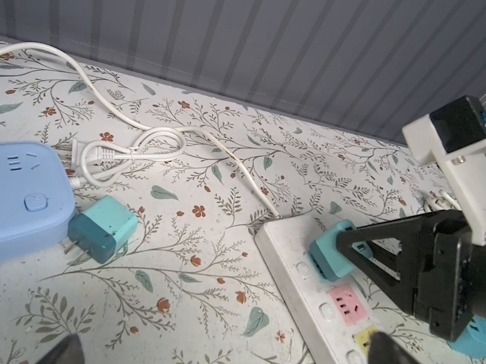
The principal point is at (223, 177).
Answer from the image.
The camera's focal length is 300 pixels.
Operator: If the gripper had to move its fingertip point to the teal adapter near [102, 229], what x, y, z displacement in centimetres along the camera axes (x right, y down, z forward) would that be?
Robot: (-10.4, -1.2, 16.1)
